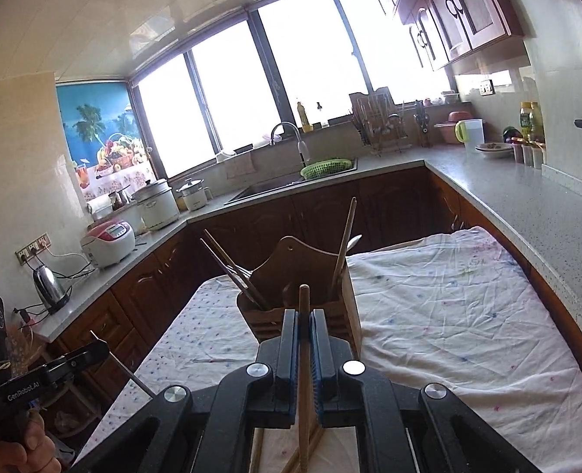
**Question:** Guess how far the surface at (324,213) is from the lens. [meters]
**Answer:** The depth is 1.33 metres.

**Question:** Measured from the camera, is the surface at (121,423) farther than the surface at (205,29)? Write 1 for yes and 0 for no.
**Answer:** 0

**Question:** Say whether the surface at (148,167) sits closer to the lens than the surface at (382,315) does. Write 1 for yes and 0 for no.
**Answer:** 0

